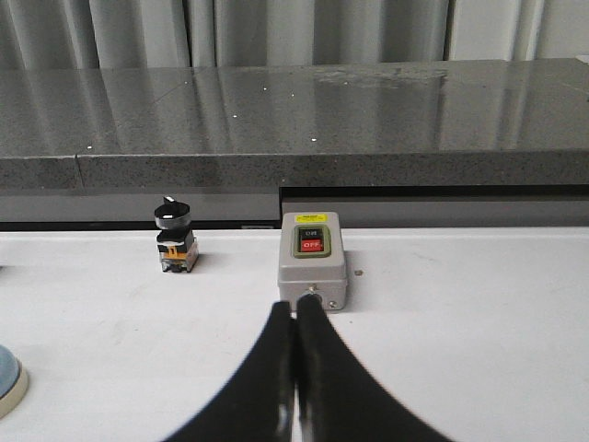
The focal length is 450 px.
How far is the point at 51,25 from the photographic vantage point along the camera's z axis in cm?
106.3

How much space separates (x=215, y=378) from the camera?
33.8 cm

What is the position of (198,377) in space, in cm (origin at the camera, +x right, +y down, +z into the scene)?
(-6.9, 12.4, 33.9)

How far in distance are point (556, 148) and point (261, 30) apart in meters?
0.773

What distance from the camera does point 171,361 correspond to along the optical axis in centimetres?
35.4

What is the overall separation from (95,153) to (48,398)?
0.889 ft

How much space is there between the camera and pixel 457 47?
101.1 centimetres

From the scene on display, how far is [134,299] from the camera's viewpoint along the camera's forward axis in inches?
16.71

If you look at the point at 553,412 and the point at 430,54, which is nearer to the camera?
the point at 553,412

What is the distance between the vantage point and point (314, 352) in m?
0.086

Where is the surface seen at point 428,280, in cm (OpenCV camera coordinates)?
(13.1, 6.7, 43.7)

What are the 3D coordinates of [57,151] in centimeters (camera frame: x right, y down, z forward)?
(-26.4, -6.6, 51.5)

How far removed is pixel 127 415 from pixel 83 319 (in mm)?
125

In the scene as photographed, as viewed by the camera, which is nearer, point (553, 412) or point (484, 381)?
point (553, 412)

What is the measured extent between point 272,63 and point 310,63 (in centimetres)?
9.6

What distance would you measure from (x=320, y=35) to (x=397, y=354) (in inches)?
34.21

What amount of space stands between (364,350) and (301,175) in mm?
209

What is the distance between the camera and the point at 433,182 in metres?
0.492

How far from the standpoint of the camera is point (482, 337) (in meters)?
0.366

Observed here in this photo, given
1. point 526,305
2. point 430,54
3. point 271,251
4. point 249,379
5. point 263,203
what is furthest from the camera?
point 430,54

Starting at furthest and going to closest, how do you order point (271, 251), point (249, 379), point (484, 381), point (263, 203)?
1. point (263, 203)
2. point (271, 251)
3. point (484, 381)
4. point (249, 379)

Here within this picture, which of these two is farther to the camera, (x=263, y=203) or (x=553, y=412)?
(x=263, y=203)

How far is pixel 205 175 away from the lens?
1.649 ft
